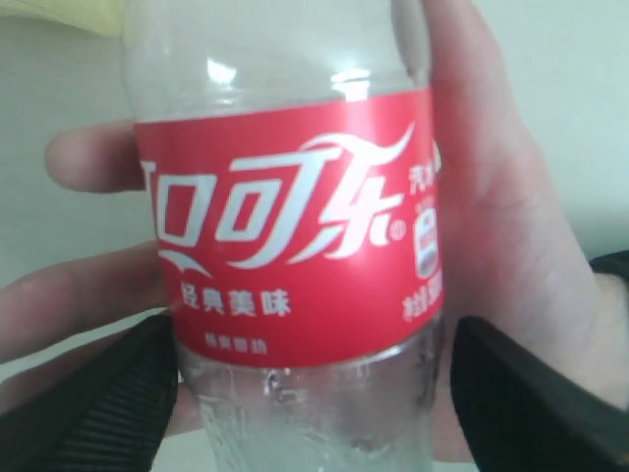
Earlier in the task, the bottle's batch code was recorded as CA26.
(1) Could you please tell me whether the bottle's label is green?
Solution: No, it isn't.
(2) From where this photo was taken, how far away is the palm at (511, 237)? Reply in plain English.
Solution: From where the picture was taken, the palm at (511, 237) is about 11 centimetres away.
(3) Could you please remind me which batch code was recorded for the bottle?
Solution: CA26
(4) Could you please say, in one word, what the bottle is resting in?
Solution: Hand
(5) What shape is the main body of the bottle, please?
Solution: Roughly cylindrical
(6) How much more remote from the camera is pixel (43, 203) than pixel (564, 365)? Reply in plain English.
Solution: The extra depth of pixel (43, 203) over pixel (564, 365) is 9 centimetres.
